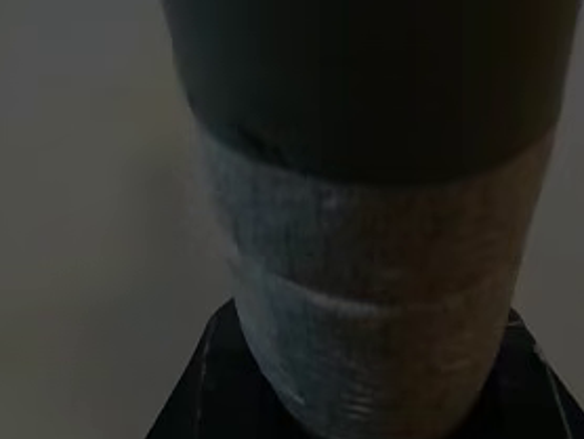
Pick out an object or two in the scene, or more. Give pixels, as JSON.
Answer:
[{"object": "grey broom stick", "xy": [360, 137]}]

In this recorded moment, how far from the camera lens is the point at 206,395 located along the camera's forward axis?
0.238ft

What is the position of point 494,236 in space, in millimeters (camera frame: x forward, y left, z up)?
(59, -14, -1)

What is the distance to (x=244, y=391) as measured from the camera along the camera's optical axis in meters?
0.07

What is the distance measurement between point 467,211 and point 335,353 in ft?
0.05

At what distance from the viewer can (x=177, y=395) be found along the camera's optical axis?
75mm

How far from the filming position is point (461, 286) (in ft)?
0.20

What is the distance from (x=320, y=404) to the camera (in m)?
0.07

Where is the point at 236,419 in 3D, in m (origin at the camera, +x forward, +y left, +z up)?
(0.070, 0.005, -0.016)

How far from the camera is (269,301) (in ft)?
0.21

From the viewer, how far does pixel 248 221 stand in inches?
2.40

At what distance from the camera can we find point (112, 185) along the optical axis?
0.42 m
